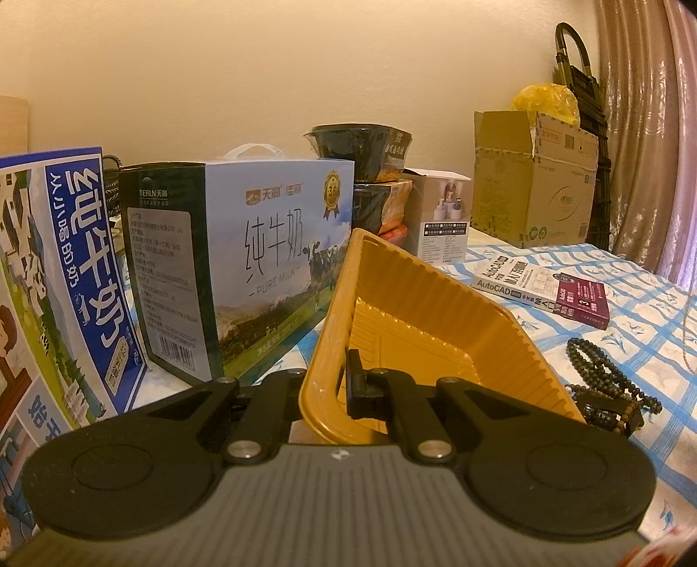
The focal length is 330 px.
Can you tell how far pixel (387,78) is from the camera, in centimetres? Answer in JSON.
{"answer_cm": 104.8}
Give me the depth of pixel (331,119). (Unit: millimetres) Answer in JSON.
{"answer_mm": 1050}
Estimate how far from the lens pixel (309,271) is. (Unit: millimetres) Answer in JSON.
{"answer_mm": 361}
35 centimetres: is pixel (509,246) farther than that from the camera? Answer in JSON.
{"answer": true}
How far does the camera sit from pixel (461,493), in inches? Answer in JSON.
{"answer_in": 1.7}
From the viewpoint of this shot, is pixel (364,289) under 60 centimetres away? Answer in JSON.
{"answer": true}
